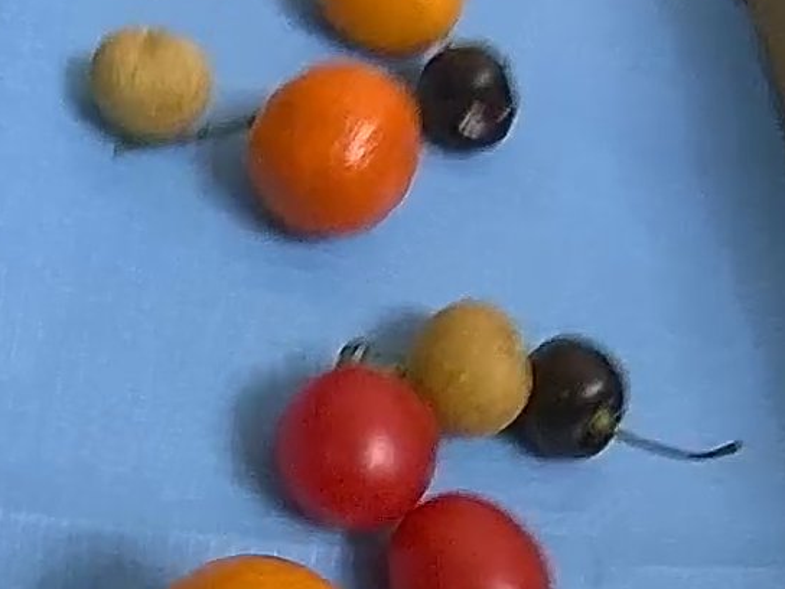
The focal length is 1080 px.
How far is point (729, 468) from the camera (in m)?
0.25
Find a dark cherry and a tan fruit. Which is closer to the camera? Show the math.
Dark cherry: at (466, 93), depth ≈ 25.3 cm
Tan fruit: at (466, 360), depth ≈ 21.5 cm
Compare the depths: 21.5 < 25.3
Closer to the camera: tan fruit
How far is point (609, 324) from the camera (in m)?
0.26
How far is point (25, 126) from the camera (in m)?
0.23
